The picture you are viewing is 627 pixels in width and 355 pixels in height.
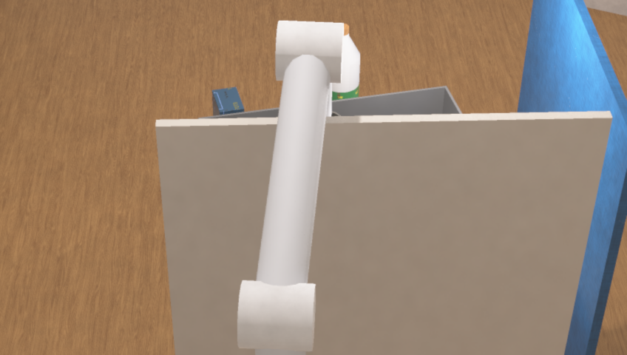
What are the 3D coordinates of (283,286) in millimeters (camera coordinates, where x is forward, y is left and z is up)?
(1802, 44, -162)

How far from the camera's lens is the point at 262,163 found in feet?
7.00

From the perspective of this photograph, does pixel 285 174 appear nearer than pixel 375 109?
Yes

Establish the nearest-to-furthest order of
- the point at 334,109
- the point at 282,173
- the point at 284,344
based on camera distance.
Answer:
the point at 284,344
the point at 282,173
the point at 334,109

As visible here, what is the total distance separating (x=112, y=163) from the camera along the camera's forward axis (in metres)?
4.42

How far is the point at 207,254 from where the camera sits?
7.427ft

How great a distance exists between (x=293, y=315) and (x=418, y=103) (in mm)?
1226

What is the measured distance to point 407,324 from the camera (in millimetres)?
2407

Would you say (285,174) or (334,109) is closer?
(285,174)

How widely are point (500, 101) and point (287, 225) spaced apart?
9.908 ft

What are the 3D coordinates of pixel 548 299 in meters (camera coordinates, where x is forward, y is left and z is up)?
(2.384, -0.463, -0.241)

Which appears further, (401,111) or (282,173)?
(401,111)

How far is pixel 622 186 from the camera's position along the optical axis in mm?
2213

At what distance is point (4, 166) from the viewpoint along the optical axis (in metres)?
4.40

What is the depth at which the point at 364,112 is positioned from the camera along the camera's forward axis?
288.0 cm

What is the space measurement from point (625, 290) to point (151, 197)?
5.398ft

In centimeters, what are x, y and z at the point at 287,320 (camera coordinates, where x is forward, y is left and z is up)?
(177.2, 3.7, -20.9)

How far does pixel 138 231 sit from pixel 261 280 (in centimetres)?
236.0

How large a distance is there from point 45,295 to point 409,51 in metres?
1.92

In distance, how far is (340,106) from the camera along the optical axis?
9.356 feet

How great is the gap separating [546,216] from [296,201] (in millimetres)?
589

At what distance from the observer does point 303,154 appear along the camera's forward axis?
1919 mm

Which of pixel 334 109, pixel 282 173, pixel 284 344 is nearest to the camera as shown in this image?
pixel 284 344
